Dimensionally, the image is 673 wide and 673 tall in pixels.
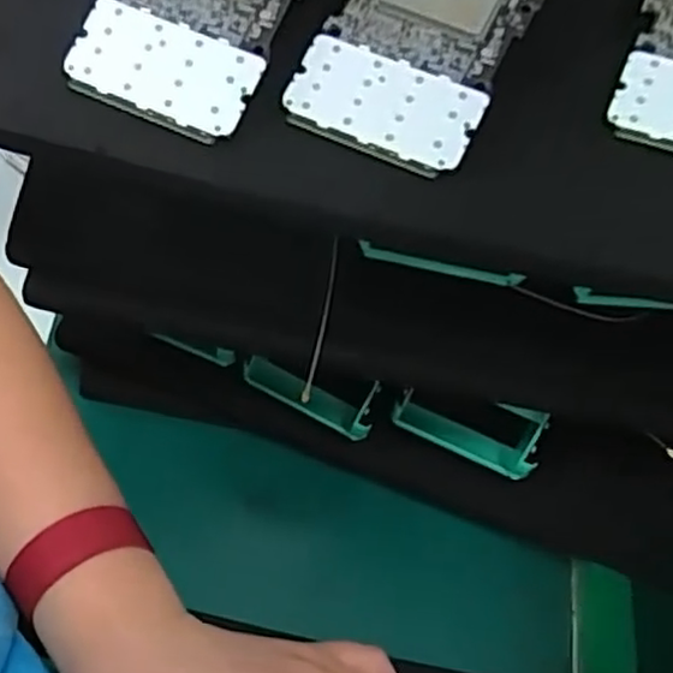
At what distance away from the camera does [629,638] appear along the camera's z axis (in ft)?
1.28

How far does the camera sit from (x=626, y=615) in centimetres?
39.3

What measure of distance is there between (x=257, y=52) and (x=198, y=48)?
0.068 feet

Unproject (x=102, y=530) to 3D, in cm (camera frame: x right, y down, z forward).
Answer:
(-8.9, 7.4, 28.1)

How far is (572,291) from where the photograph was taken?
1.184 feet

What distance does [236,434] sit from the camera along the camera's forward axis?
42.0 centimetres

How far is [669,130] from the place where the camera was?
328mm

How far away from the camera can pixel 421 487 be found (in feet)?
1.37

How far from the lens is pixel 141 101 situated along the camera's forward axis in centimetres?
28.9

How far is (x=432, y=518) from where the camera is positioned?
416mm

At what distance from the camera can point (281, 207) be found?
0.926ft

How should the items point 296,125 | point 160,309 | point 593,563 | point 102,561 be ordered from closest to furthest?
point 102,561 → point 296,125 → point 160,309 → point 593,563

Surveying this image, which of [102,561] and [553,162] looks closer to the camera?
[102,561]

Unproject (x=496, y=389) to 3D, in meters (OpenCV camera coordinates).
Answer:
(0.067, 0.027, 0.366)

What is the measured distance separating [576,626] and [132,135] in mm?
308

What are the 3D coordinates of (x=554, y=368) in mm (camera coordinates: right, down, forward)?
(90, 17, 366)

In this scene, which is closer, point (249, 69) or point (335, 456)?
point (249, 69)

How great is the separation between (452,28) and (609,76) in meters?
0.07

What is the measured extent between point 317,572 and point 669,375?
184mm

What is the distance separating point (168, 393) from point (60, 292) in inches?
3.64

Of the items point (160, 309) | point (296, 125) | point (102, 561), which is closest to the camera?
point (102, 561)

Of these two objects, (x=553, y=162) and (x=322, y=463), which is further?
(x=322, y=463)

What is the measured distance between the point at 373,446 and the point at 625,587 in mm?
137
